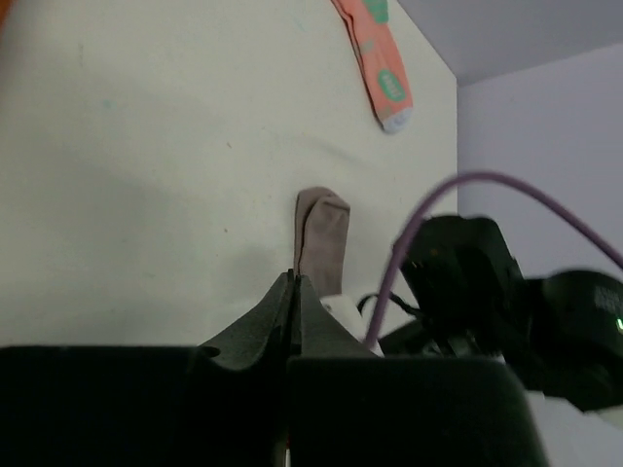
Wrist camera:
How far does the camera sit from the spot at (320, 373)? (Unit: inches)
about 1.3 inches
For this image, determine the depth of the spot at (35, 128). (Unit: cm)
about 22.3 centimeters
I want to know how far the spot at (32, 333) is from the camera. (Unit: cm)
about 21.9 centimeters
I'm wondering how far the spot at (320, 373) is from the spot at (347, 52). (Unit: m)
about 0.522 meters
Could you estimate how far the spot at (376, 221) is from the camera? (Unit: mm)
about 535 millimeters
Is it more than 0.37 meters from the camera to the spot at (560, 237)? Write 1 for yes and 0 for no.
1
